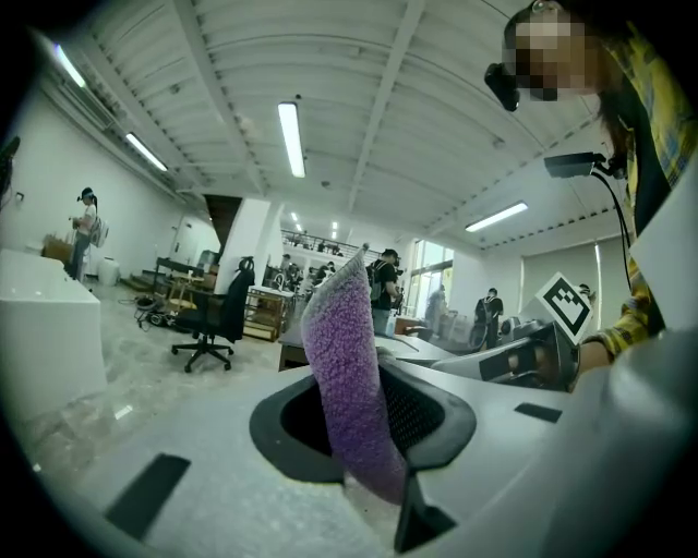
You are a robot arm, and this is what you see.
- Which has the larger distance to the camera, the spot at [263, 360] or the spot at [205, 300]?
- The spot at [263, 360].
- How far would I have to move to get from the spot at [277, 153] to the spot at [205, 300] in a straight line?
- 247 centimeters.
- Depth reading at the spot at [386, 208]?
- 339 centimeters.
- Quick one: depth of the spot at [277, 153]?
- 217 centimeters.
